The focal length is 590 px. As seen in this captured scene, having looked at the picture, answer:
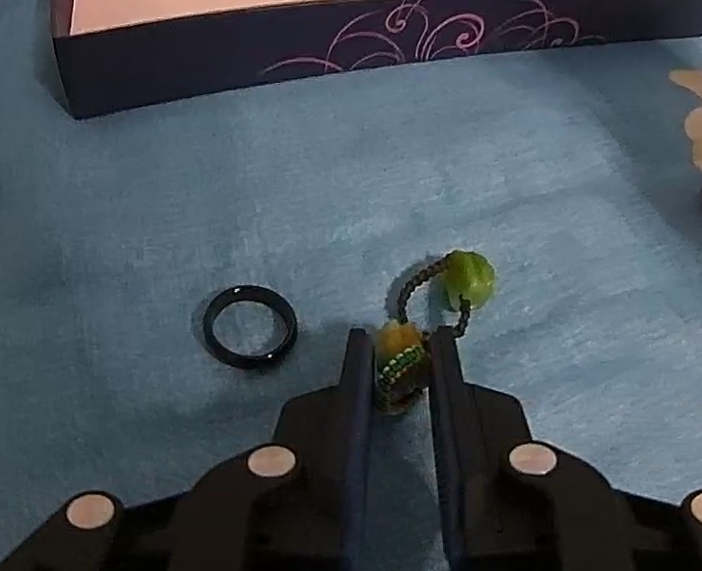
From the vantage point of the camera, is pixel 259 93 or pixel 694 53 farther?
pixel 694 53

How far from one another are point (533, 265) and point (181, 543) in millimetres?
122

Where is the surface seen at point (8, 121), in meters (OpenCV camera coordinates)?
(-0.117, -0.050, 0.171)

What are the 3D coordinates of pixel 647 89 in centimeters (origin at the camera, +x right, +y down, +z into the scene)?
(12.3, -7.9, 21.4)

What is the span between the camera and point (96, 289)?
0.142 meters

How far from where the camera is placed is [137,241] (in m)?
0.152

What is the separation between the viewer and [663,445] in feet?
0.427

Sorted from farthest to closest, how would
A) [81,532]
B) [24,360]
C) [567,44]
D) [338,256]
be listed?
[567,44], [338,256], [24,360], [81,532]

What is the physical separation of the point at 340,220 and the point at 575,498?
10.6cm

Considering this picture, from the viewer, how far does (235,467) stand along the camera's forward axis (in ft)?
0.274

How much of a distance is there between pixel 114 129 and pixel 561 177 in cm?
14.5

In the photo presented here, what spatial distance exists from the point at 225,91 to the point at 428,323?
4.10 inches

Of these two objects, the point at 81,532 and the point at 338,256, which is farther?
the point at 338,256

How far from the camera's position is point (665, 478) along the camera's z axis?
125 millimetres

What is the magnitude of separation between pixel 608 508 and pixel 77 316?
0.124 m

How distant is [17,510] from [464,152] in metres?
0.161

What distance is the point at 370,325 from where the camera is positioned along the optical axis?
145mm

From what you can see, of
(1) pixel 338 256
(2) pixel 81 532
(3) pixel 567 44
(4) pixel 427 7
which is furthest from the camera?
(3) pixel 567 44

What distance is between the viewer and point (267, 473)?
0.082 m

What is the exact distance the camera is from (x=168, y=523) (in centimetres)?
7.8

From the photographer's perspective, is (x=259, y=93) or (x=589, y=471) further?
(x=259, y=93)

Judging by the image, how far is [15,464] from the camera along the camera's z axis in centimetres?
11.5

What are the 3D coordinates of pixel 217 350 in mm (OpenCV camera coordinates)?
(-31, 16, 136)
